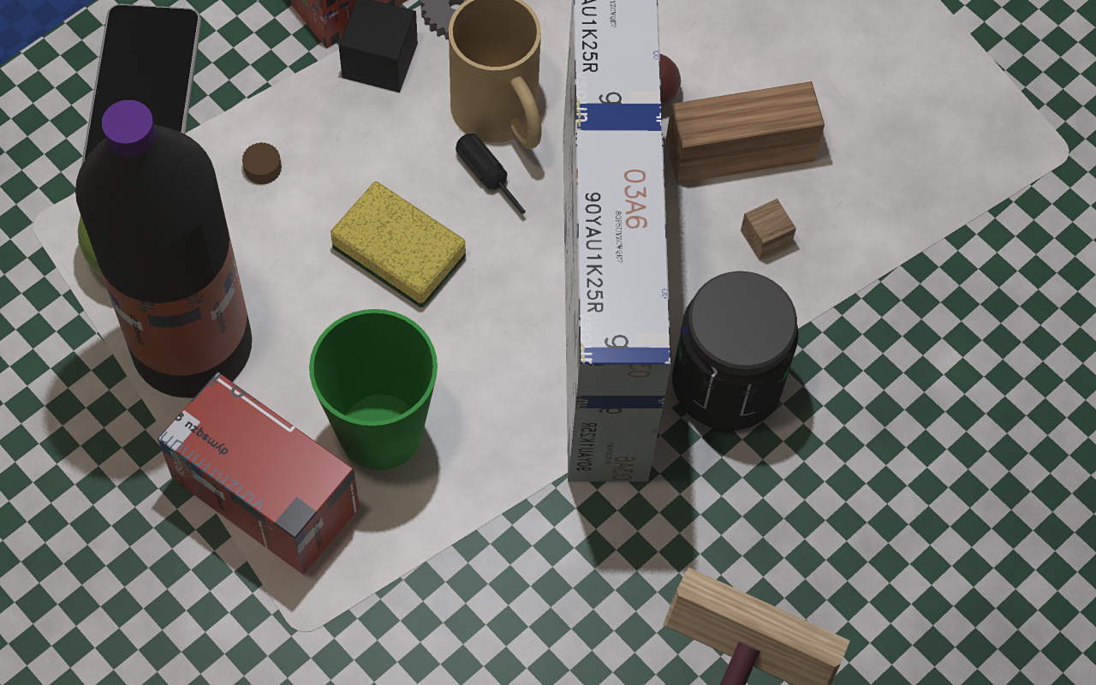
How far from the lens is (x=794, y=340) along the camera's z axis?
1.463 m

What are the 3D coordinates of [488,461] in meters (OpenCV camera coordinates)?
(-0.042, 0.085, 1.516)

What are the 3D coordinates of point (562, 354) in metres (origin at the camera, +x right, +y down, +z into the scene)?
(0.010, 0.009, 1.553)

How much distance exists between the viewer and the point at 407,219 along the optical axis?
5.142ft

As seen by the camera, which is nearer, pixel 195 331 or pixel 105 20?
pixel 195 331

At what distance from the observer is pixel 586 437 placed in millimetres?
1438

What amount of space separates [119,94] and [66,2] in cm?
87.1

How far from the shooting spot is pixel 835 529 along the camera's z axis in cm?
150.2

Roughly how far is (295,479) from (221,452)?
0.178ft

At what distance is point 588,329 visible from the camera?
133.8cm

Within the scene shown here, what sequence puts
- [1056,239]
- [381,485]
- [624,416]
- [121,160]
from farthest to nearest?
[1056,239], [381,485], [624,416], [121,160]

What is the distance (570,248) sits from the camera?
58.10 inches

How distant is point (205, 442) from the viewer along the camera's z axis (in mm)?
1435

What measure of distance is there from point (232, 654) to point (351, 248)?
310 mm

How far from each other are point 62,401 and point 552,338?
0.356 meters

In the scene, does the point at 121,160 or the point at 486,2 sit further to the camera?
the point at 486,2

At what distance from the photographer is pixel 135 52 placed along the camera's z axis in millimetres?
1642
